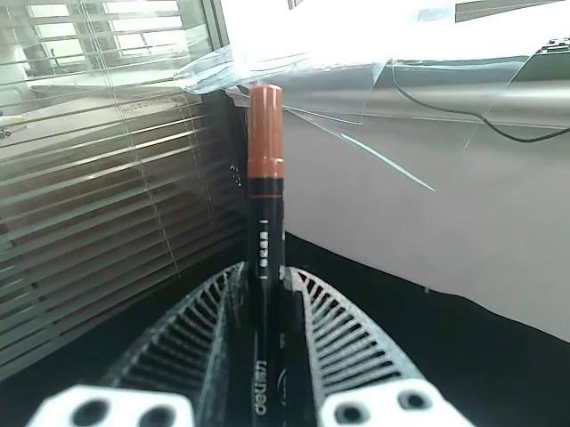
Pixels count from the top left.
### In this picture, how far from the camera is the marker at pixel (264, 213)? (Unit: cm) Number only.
13.4

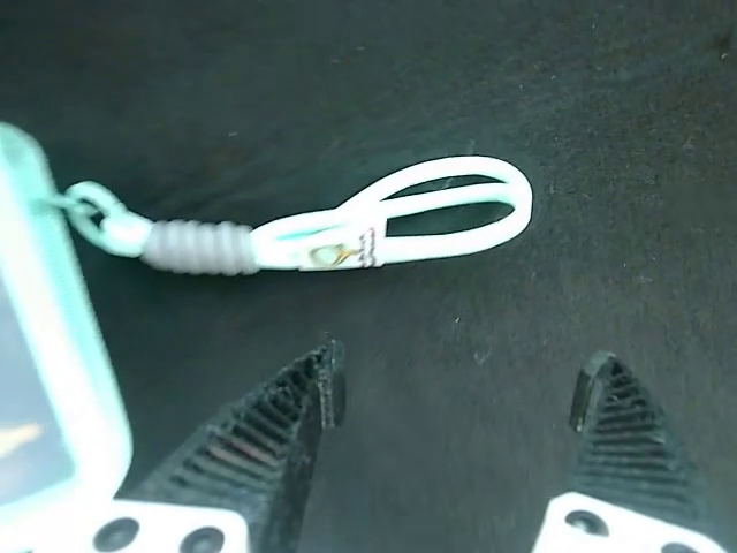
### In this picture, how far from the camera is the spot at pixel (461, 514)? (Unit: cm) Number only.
21.0

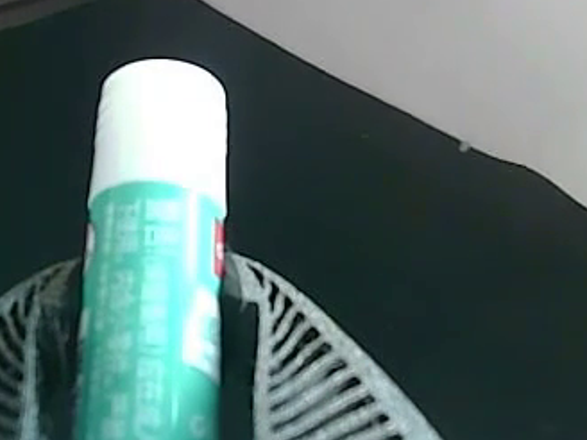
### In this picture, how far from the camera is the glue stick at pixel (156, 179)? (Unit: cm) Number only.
12.5

